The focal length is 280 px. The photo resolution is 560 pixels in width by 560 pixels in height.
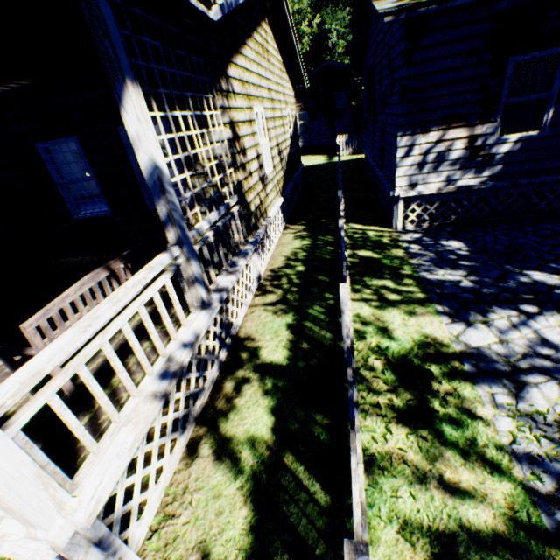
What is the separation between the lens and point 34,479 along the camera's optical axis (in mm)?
1714

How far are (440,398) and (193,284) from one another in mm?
3410

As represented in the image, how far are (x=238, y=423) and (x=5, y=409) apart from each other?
2419 millimetres

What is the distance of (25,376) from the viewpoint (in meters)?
1.73

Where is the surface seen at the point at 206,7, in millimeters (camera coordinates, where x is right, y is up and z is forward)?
(-845, 3116, 3201)

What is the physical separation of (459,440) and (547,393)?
128cm

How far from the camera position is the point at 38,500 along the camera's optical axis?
5.67 ft

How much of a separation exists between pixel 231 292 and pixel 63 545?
140 inches

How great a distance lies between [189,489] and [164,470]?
0.34m

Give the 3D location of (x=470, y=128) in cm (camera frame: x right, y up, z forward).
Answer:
(437, 348, 643)

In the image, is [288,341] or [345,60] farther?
[345,60]

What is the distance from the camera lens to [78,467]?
230 cm

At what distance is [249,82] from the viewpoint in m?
6.43

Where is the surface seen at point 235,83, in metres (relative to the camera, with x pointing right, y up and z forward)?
(-0.87, 3.87, 5.52)

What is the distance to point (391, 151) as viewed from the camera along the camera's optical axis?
761 cm

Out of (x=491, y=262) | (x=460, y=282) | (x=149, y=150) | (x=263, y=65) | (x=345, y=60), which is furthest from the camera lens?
(x=345, y=60)

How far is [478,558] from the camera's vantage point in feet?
7.20

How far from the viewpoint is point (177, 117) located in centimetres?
505

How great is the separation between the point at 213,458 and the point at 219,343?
1.64m

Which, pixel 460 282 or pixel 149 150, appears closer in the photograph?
pixel 149 150

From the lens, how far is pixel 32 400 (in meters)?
1.82

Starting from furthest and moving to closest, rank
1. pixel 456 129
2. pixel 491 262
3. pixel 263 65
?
pixel 263 65 → pixel 456 129 → pixel 491 262

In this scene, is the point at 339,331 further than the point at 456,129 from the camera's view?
No
